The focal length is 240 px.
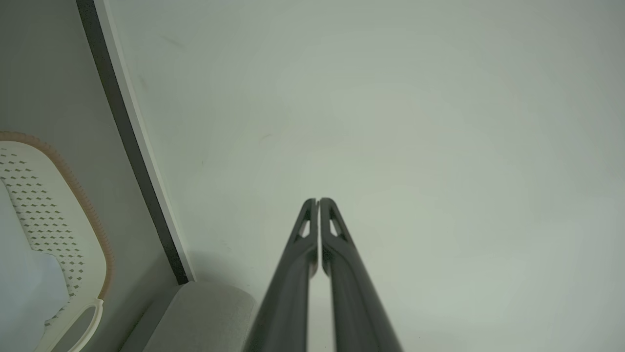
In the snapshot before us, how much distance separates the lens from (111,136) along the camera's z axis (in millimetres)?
565

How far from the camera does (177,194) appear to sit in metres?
0.683

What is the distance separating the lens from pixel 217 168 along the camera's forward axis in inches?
25.16

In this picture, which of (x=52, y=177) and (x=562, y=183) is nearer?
(x=52, y=177)

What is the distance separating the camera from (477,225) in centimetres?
69.9

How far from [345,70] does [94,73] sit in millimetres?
562

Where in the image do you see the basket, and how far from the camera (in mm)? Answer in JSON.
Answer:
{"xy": [59, 215], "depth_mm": 356}

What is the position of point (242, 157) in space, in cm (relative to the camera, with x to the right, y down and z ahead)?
(-18.3, -7.5, 62.2)

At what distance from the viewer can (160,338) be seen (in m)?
0.558

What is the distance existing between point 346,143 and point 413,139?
165mm

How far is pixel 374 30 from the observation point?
0.481 metres

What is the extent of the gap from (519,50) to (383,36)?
11.59 inches

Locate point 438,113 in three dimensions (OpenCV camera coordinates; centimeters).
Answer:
(29.7, -17.3, 55.7)

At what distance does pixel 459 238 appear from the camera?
2.383 feet

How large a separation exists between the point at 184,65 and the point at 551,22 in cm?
78.0

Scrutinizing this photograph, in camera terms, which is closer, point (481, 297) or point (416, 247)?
point (416, 247)

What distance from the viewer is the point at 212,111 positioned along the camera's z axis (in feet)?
1.856

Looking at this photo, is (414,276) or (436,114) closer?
(436,114)
